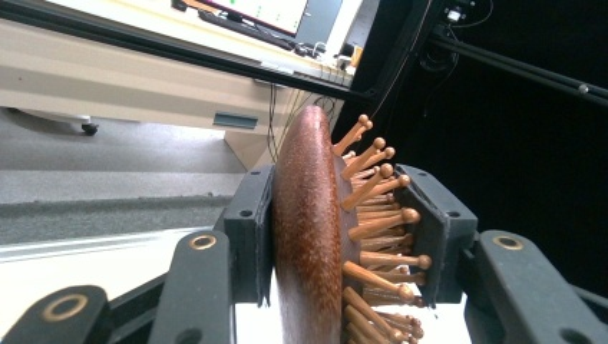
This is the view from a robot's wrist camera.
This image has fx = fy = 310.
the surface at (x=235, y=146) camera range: 193.3 cm.
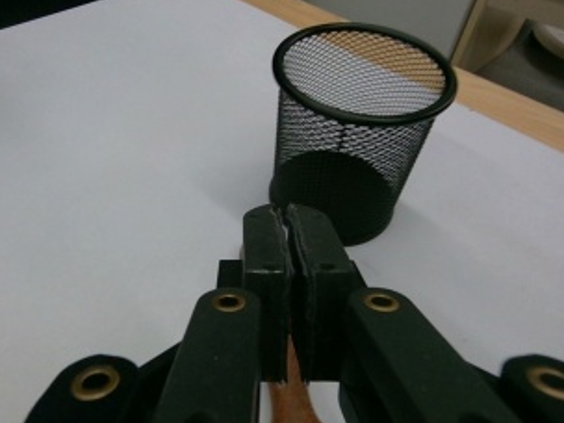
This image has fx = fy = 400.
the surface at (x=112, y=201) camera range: 25.9 cm.
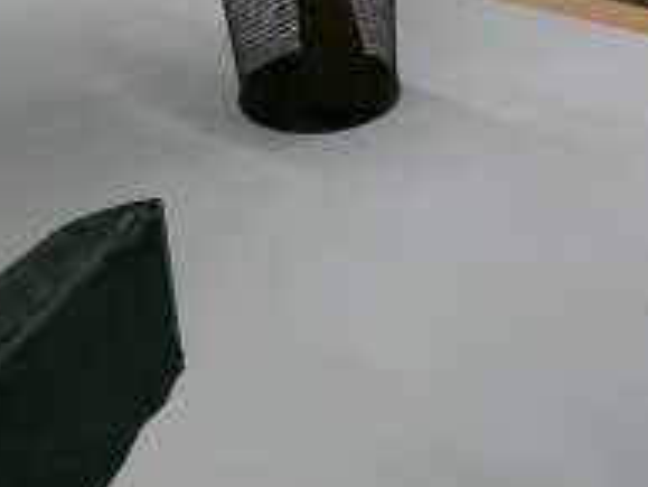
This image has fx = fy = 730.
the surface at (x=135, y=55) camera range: 44.2 cm.
